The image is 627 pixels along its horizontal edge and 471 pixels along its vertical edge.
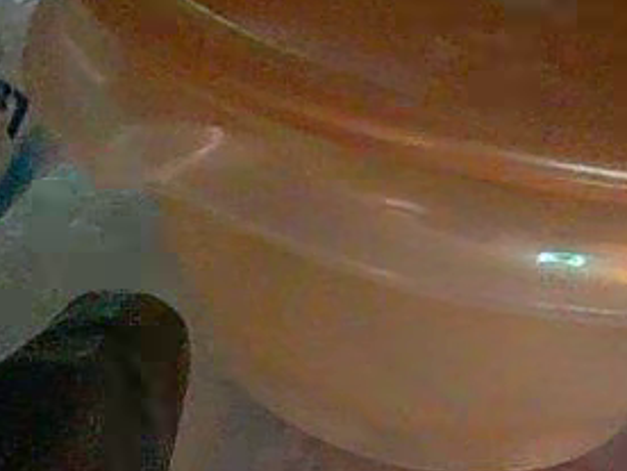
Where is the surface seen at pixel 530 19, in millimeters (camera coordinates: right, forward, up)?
(47, 196, 47)

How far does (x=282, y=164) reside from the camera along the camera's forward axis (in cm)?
10.4

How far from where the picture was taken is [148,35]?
11.0 cm

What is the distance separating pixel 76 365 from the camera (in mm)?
79

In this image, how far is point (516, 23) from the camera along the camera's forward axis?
0.194 metres

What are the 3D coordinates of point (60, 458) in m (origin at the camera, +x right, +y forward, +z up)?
(-0.019, 0.070, -0.017)

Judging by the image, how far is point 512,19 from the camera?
195 millimetres

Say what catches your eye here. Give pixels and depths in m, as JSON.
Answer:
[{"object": "orange-lidded container", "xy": [464, 178], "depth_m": 0.097}]

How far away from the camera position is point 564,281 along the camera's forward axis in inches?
4.00

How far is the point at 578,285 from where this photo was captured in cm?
10.2

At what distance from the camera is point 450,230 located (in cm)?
10.0
